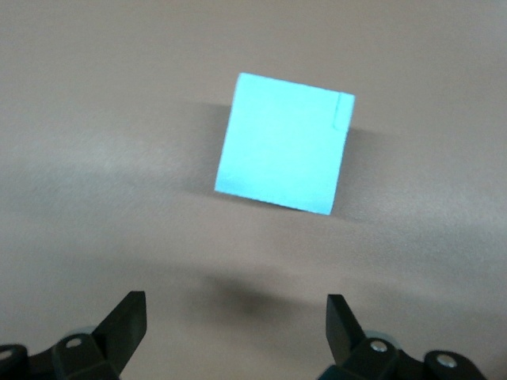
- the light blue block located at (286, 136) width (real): 6cm.
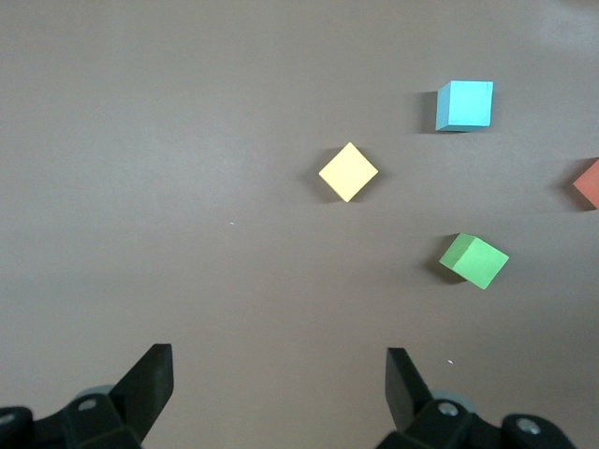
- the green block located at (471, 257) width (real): 8cm.
